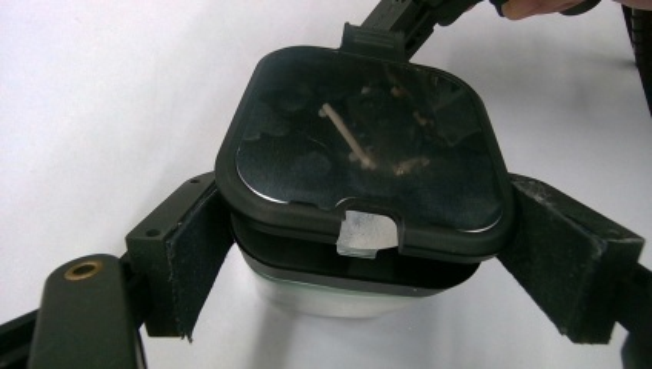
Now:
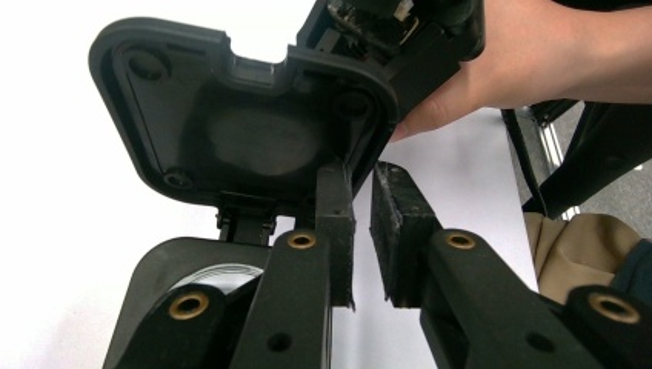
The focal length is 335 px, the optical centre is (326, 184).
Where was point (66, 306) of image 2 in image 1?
[172, 185]
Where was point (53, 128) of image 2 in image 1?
[170, 35]
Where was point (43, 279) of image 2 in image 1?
[154, 158]
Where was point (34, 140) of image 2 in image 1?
[154, 44]
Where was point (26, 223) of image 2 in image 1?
[143, 111]
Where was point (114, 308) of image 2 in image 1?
hidden
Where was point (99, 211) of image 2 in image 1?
[205, 108]
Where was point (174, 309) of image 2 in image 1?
on the gripper
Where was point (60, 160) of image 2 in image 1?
[174, 62]
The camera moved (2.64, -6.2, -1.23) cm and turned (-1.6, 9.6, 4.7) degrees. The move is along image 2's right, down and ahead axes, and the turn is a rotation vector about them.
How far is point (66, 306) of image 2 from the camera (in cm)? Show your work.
Match in image 1: (172, 185)
Lens distortion: small
With the camera's turn undone = (172, 185) rotated by (1.6, -9.6, -4.7) degrees = (98, 192)
Parallax in y = 192 - 306 = -114 px
Pixels from centre = 192 - 184 = 8 px
Depth = (focal length * move down - pixels from centre * move ahead) / parallax = (335 * (-6.2) - 8 * (-1.23)) / (-114) = (-2077 - (-9.84)) / (-114) = -2067.16 / (-114) = 18.1 cm
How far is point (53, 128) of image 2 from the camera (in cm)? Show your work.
Match in image 1: (170, 35)
Lens distortion: small
With the camera's turn undone = (170, 35) rotated by (1.6, -9.6, -4.7) degrees = (78, 25)
Parallax in y = 25 - 128 = -103 px
Pixels from centre = 25 - 184 = -159 px
Depth = (focal length * move down - pixels from centre * move ahead) / parallax = (335 * (-6.2) - (-159) * (-1.23)) / (-103) = (-2077 - 195.57) / (-103) = -2272.57 / (-103) = 22.1 cm
